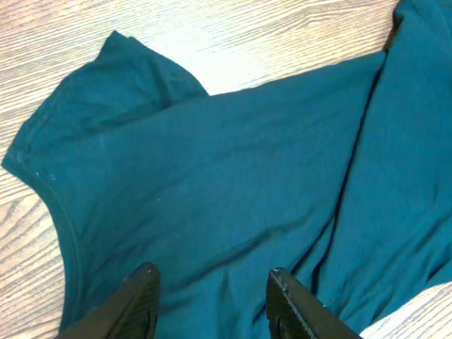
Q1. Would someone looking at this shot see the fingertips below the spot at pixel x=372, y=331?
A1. no

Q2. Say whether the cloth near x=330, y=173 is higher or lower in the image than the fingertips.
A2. higher

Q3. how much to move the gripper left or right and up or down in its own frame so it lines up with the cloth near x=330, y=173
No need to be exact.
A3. right: 0.14 m; down: 0.09 m

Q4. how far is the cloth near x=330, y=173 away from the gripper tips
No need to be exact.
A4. 0.30 m

